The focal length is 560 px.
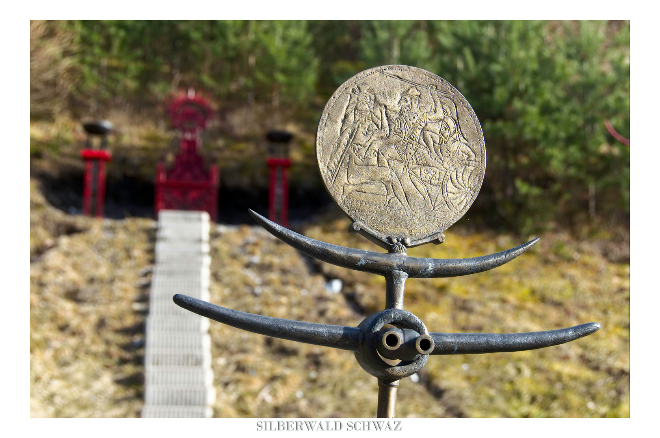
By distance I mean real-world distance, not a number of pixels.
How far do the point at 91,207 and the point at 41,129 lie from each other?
281 centimetres

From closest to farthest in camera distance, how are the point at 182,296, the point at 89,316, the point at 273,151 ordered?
the point at 182,296 → the point at 89,316 → the point at 273,151

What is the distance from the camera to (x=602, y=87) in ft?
29.3

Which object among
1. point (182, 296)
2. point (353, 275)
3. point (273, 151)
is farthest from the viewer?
point (273, 151)

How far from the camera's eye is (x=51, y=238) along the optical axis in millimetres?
8352

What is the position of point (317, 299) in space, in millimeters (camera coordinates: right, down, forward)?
(-165, 1048, 7324)

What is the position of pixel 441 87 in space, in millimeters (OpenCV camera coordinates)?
(473, -557, 2375)

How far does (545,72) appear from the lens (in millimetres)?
8844

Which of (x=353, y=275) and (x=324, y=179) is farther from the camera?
(x=353, y=275)

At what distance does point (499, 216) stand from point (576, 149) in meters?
1.60

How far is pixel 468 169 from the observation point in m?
2.30

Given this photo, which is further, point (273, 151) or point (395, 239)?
point (273, 151)

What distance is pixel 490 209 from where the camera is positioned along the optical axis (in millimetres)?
9508

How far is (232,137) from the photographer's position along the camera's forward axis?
476 inches

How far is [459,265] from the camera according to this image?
2166 mm

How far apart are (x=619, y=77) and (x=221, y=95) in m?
8.02

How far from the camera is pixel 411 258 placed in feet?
7.08

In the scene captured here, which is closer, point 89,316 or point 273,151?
point 89,316

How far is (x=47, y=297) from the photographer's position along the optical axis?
6.68 meters

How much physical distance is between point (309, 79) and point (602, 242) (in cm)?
644

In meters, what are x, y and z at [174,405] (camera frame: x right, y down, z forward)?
(-1.52, 1.82, 5.46)

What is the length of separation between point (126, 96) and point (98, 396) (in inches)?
335

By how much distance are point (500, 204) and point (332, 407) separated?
16.8 feet
